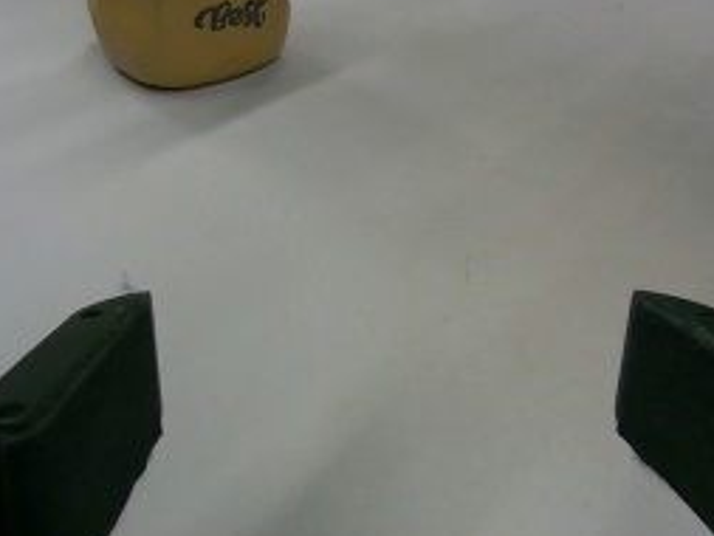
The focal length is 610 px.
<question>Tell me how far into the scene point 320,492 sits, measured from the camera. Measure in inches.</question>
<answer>6.1 inches</answer>
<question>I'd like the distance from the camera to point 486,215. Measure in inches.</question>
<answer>9.4 inches</answer>
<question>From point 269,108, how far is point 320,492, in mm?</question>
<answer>168 millimeters</answer>
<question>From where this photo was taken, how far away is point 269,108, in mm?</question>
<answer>263 millimeters</answer>
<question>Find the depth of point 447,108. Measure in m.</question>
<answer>0.287 meters</answer>
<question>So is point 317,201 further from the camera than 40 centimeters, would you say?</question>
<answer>No</answer>
